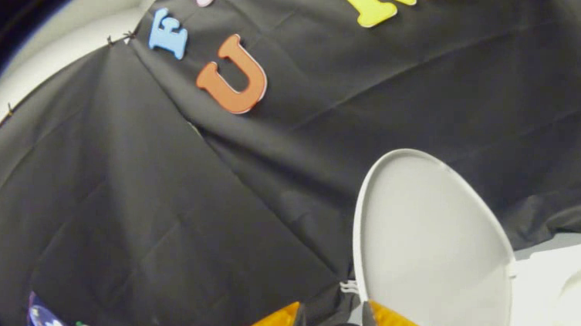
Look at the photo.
The straight-line distance between the spot at pixel (177, 102) and the black cloth wall at (160, 219) is 53.0 centimetres.
The black cloth wall at (160, 219) is at a depth of 81.8 centimetres.
The estimated depth of the spot at pixel (217, 88) from the camera is 90.7 centimetres.
The camera depth at the spot at pixel (369, 108) is 76.9 centimetres.
